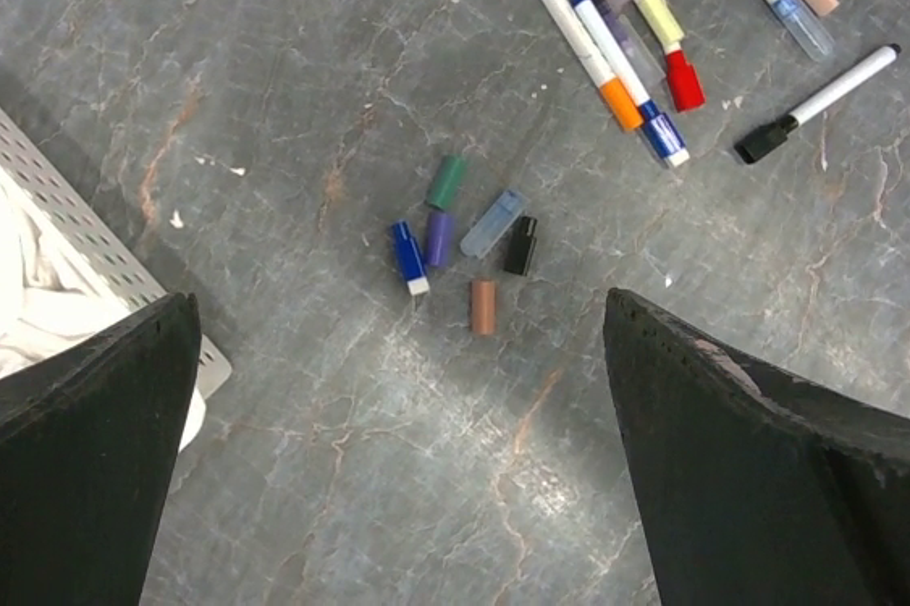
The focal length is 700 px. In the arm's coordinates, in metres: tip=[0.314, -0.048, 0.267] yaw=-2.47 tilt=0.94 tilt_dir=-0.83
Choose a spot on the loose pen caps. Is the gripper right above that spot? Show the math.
Loose pen caps: at (438, 238)
Going straight down, the gripper lands at: (442, 275)
Gap right in the image ≈ -0.002 m
Gap up in the image ≈ 0.020 m
Image right, in the arm's axes = (cos(yaw), sin(yaw)) = (cos(-2.47), sin(-2.47)) = (-0.783, -0.622)
Image up, in the arm's axes = (-sin(yaw), cos(yaw)) = (0.622, -0.783)
Move = gap right × image right + gap up × image up = -0.002 × (-0.783, -0.622) + 0.020 × (0.622, -0.783) = (0.014, -0.014) m
Target = tip + move = (0.314, -0.048) + (0.014, -0.014) = (0.328, -0.062) m
Length of the move = √(0.014² + (-0.014)²) = 0.01980 m
Lined up (within 0.02 m)? 0.01980 < 0.02, so yes
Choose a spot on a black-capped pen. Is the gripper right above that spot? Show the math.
Black-capped pen: at (825, 101)
Going straight down, the gripper lands at: (442, 275)
Gap right in the image ≈ 0.215 m
Gap up in the image ≈ 0.095 m
Image right, in the arm's axes = (cos(yaw), sin(yaw)) = (cos(-2.47), sin(-2.47)) = (-0.783, -0.622)
Image up, in the arm's axes = (-sin(yaw), cos(yaw)) = (0.622, -0.783)
Move = gap right × image right + gap up × image up = 0.215 × (-0.783, -0.622) + 0.095 × (0.622, -0.783) = (-0.109, -0.208) m
Target = tip + move = (0.314, -0.048) + (-0.109, -0.208) = (0.205, -0.256) m
Length of the move = √((-0.109)² + (-0.208)²) = 0.235 m
Lined up (within 0.02 m)? 0.235 ≥ 0.02, so no
